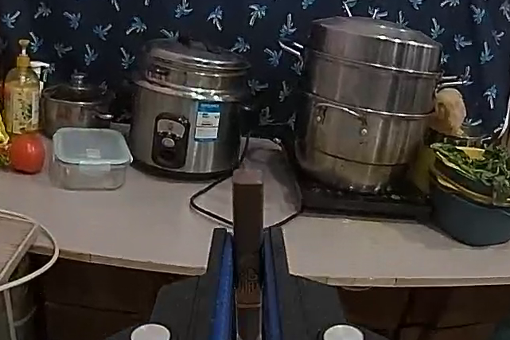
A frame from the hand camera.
The tomato at pixel (27, 151) gets reached by a sideways scan starting at the image centre if the scan goes which way, left or right?
A. left B. right
A
If the wrist turned the camera toward the tomato at pixel (27, 151), would it be turning right or left?
A. left B. right
A
If I add a logo on one half, which half keeps it off the steel steamer pot at pixel (371, 76), left or right?
A. left B. right
A
